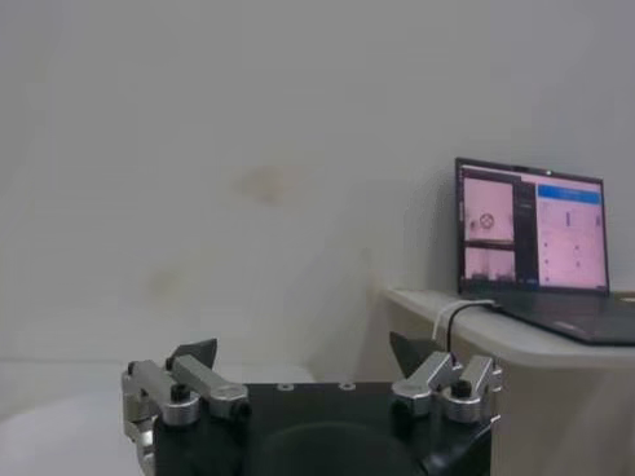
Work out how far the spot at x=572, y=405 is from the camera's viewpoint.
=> Approx. 36.1 inches.
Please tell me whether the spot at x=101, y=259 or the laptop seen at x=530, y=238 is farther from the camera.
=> The laptop seen at x=530, y=238.
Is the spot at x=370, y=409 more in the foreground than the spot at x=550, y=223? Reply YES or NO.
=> YES.
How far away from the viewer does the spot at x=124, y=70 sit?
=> Approx. 26.9 inches.
